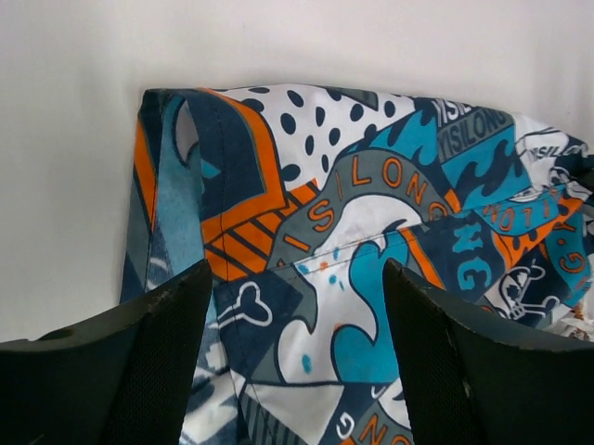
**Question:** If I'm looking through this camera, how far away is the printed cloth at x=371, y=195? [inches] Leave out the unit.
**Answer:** 9.4

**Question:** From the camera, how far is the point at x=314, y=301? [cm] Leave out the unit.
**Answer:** 21.8

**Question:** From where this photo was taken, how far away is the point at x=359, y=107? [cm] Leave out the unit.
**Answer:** 21.8

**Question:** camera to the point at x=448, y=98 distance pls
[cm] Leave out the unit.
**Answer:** 28.5

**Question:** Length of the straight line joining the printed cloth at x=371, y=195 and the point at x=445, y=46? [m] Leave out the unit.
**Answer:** 0.144

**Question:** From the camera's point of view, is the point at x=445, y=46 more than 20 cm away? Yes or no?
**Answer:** yes

